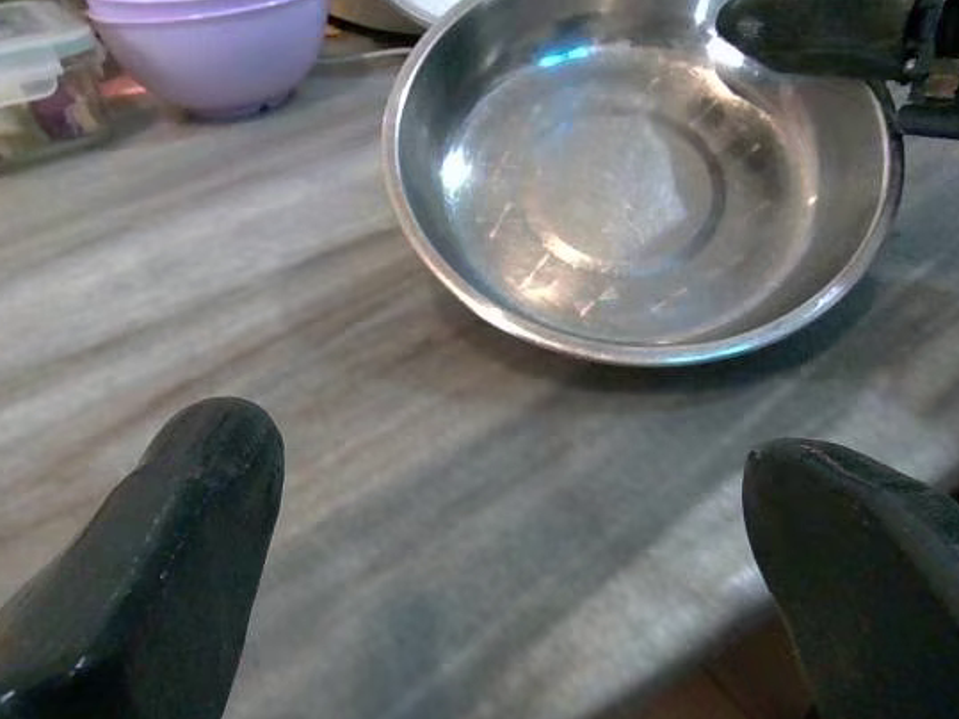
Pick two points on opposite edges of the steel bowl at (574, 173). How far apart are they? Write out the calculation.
Physical size ≈ 15.1 cm
Opposite edges: (386, 173), (901, 173)
Apparent size = 901 − 386 = 515 px
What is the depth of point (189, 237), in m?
0.297
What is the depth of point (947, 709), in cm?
6.3
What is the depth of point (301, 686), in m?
0.141
